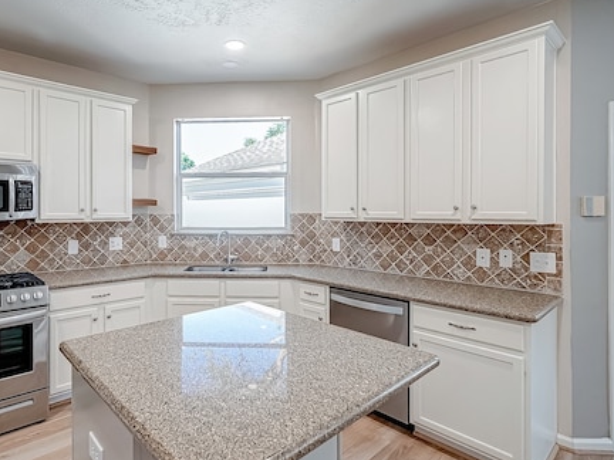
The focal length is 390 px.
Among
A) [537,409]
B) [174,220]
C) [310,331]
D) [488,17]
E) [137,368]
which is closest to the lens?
[137,368]

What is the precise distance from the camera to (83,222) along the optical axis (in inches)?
121

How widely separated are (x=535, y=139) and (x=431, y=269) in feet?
3.78

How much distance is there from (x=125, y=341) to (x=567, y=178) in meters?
2.60

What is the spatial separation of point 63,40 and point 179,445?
9.89 feet

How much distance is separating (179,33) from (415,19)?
5.33 feet

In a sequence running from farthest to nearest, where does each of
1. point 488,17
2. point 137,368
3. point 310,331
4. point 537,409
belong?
point 488,17
point 537,409
point 310,331
point 137,368

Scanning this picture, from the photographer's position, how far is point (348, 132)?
3201 mm

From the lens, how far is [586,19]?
99.7 inches

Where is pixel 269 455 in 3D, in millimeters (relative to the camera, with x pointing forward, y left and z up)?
(785, 83, -448)

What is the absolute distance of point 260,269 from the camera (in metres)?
3.57

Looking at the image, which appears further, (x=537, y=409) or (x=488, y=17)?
(x=488, y=17)

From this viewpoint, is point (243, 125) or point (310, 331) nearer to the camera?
point (310, 331)

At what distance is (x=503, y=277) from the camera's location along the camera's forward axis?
280 cm

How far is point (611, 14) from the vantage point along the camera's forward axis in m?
2.54

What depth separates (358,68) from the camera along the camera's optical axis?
3486 millimetres

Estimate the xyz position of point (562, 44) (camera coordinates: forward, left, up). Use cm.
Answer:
(253, -149, 112)

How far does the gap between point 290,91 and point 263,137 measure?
512 mm

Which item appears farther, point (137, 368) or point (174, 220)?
point (174, 220)

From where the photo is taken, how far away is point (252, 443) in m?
0.82

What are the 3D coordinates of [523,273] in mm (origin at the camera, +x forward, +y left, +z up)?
(2731, -1348, -268)

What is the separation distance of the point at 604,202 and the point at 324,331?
6.43ft

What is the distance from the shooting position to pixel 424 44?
121 inches
